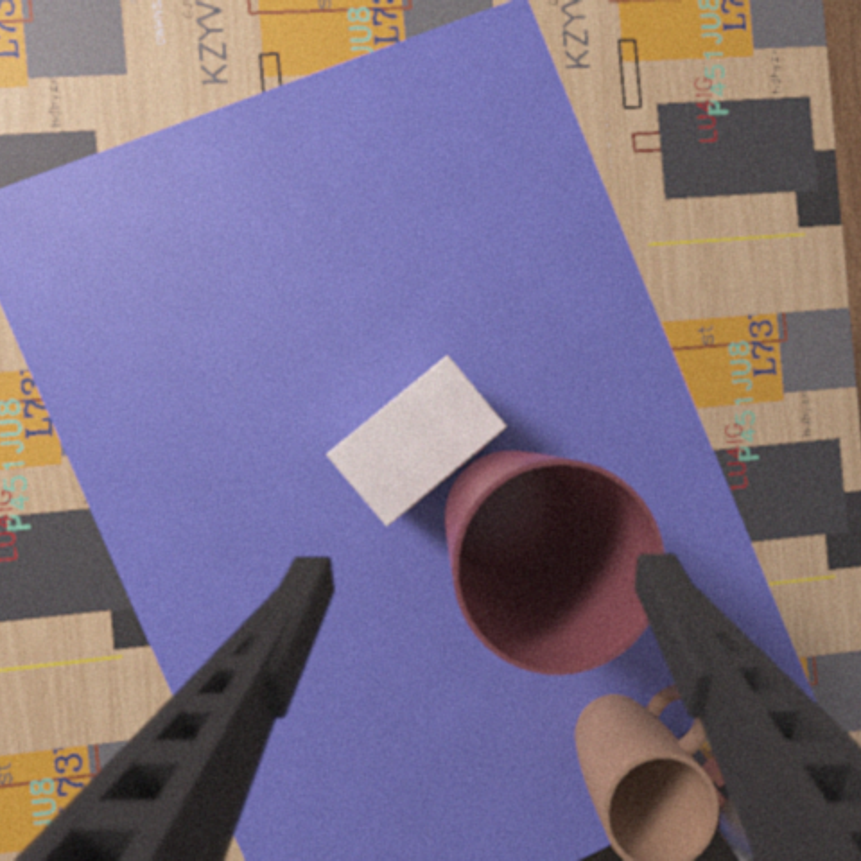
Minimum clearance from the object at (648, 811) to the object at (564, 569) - 3.8 inches
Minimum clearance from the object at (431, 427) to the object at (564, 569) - 0.3 inches
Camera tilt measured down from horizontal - 90 degrees
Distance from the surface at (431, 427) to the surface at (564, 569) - 5.4 inches
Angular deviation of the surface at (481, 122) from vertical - 90 degrees
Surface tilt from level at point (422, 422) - 0 degrees
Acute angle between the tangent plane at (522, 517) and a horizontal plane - 0 degrees
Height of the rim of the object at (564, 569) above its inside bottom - 6.0 inches
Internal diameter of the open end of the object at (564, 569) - 3.7 inches
